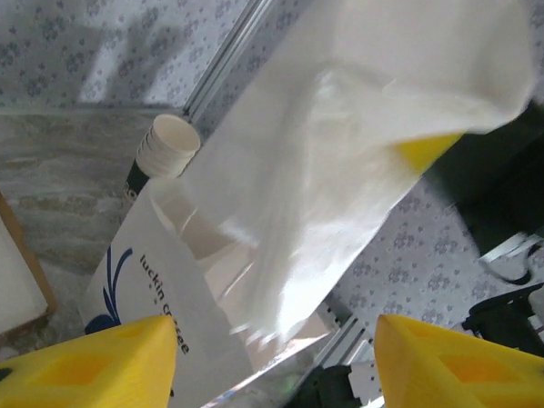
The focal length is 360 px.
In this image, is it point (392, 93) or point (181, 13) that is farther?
point (181, 13)

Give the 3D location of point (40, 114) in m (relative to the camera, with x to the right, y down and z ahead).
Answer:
(-0.455, -0.175, 0.691)

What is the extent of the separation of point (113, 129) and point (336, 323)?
0.695 meters

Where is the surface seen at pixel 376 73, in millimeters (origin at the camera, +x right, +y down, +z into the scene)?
(45, -57, 154)

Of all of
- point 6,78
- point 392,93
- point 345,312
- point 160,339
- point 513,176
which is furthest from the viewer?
point 345,312

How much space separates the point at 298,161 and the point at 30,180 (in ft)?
1.963

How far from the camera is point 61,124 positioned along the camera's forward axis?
71.0 centimetres

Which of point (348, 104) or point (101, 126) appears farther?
point (101, 126)

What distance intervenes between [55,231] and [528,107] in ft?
2.049

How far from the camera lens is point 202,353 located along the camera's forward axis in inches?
13.09

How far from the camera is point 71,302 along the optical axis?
1.708 feet

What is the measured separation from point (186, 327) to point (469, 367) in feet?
1.040

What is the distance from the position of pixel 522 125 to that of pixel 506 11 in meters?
0.051

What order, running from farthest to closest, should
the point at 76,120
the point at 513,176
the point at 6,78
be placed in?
the point at 76,120
the point at 6,78
the point at 513,176

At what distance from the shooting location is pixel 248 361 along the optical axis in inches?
11.53

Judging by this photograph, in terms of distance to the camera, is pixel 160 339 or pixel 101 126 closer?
pixel 160 339

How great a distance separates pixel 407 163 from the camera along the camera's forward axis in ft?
0.586

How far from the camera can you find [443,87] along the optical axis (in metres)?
0.155

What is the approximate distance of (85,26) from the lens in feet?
2.132

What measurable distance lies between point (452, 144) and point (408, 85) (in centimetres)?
3.7

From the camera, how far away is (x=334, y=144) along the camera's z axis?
17.0 centimetres

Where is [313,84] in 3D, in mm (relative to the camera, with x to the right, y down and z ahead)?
(18, -54, 159)

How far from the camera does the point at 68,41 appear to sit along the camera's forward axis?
65.2 centimetres
